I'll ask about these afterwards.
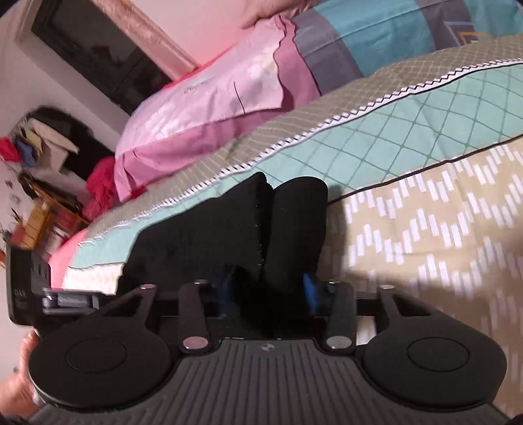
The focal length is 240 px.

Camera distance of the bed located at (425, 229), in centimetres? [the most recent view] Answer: 13
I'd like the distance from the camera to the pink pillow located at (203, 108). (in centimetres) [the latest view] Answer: 74
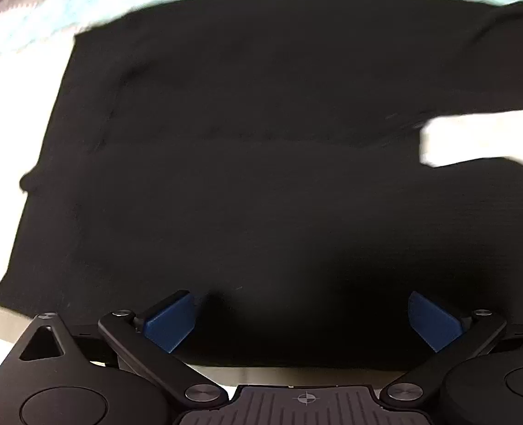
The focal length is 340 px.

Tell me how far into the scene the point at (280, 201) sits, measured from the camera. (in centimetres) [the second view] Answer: 18
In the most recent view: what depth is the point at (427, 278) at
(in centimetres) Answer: 15
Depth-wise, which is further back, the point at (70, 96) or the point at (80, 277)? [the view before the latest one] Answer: point at (70, 96)
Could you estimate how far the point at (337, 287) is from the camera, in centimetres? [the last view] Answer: 16
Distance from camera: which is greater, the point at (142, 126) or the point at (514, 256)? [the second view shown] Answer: point at (142, 126)
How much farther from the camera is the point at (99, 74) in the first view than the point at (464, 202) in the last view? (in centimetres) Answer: 126
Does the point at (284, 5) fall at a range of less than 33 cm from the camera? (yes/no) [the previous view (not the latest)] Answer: No.
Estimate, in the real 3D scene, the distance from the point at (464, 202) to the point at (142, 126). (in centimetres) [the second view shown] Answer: 21
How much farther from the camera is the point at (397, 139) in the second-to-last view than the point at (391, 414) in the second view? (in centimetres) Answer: 11
